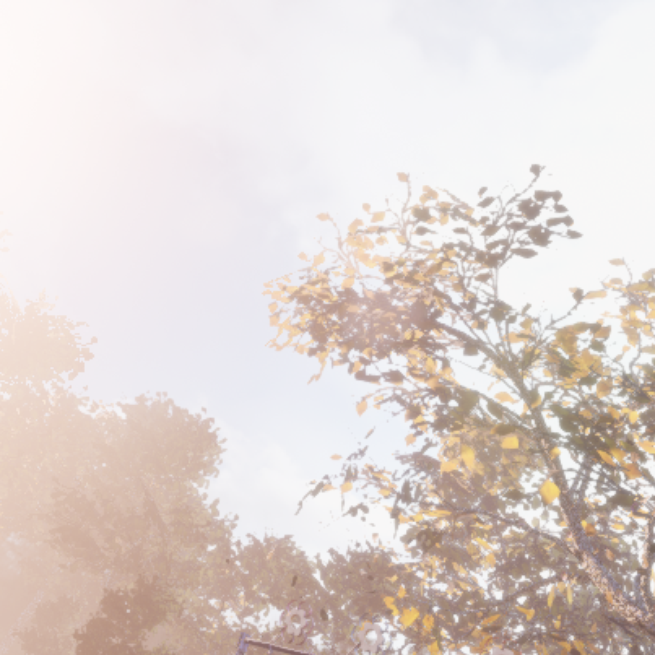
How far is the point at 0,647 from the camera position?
65.2 m

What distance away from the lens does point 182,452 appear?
5495cm

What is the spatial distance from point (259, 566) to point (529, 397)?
43.7 m

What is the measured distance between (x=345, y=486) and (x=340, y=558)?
34.3m

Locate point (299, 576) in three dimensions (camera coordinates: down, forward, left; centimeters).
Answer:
(2289, 5226, 295)

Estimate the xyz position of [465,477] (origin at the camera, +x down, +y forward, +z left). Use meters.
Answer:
(13.76, 53.13, -12.80)

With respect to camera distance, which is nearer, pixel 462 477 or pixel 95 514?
pixel 95 514

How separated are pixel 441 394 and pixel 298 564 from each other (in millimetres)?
43045

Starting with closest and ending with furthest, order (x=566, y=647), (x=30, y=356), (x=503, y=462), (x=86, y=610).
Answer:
(x=566, y=647) → (x=503, y=462) → (x=30, y=356) → (x=86, y=610)

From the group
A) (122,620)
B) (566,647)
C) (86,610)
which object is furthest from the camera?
(86,610)

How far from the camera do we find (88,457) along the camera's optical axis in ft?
251

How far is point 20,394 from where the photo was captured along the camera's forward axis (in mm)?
65831

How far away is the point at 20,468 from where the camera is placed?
59.3m

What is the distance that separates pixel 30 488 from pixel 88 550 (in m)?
22.8

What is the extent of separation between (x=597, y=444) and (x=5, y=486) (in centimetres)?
6548

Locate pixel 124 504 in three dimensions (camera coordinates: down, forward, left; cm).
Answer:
(1988, 6085, 2356)

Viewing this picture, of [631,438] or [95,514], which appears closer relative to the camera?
[631,438]

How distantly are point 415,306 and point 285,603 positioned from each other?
38.9 m

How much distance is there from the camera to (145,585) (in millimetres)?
40081

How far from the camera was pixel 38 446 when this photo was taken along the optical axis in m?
59.5

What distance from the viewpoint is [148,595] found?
40753 mm

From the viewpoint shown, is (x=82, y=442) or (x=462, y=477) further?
(x=82, y=442)

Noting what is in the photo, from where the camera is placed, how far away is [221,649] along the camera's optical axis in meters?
56.3
